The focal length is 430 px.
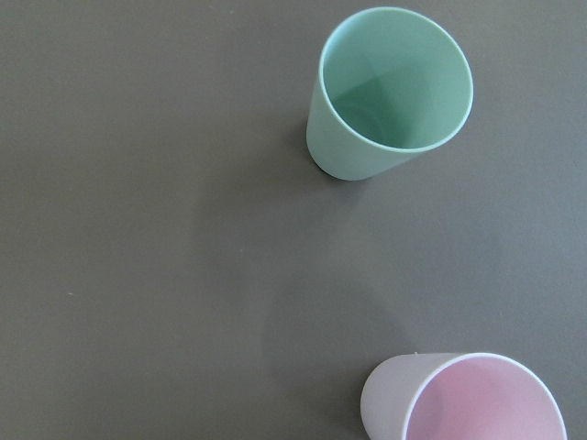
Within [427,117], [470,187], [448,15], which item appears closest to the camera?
[427,117]

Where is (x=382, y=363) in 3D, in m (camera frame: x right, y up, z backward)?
(0.052, -0.083, -0.252)

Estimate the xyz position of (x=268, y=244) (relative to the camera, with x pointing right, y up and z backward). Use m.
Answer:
(-0.016, -0.013, -0.259)

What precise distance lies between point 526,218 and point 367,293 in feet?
0.42

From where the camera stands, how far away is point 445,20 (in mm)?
314

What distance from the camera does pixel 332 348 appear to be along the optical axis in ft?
0.83

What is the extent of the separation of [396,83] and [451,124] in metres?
0.06

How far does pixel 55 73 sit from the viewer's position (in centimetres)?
25.7

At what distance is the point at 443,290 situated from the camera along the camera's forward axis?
273mm

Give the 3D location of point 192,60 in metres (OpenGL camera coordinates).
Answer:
(-0.065, 0.104, -0.273)

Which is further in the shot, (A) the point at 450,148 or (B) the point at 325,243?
(A) the point at 450,148

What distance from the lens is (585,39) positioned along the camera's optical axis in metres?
0.33

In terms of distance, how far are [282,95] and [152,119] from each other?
0.273 ft

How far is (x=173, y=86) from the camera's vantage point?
268 mm

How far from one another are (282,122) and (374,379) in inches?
6.54

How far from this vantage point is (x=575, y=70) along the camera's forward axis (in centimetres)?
32.5

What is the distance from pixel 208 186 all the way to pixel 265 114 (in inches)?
2.39

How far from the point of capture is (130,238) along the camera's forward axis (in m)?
0.25

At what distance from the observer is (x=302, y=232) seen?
264mm

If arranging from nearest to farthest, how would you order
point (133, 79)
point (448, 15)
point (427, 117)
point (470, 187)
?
1. point (427, 117)
2. point (133, 79)
3. point (470, 187)
4. point (448, 15)

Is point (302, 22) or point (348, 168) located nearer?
point (348, 168)

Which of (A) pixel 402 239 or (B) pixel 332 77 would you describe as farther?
(A) pixel 402 239

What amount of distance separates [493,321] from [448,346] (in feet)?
0.12
